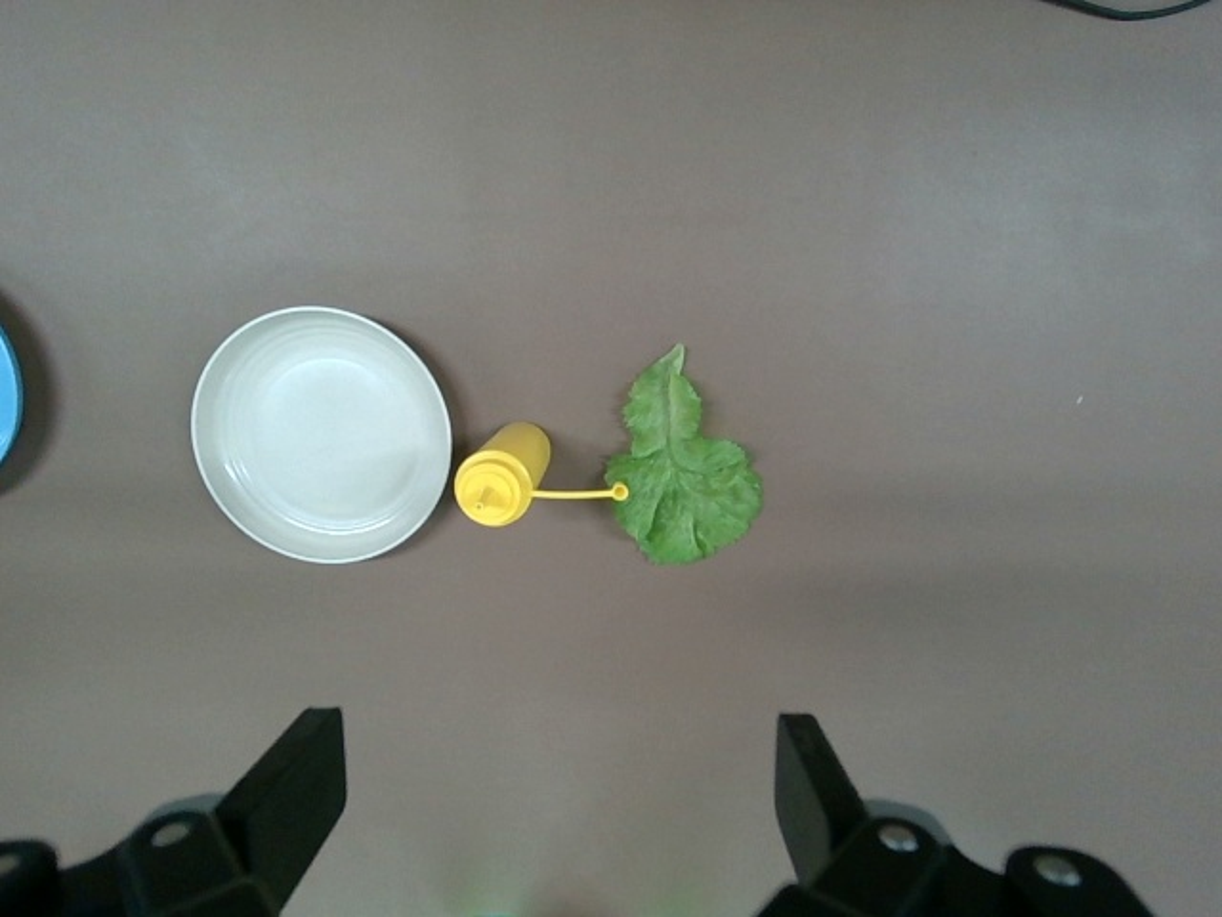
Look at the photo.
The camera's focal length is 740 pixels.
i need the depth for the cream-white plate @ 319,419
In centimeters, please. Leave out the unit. 57.7
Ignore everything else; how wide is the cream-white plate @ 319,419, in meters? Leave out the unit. 0.198
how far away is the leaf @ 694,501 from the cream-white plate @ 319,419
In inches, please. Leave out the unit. 11.8
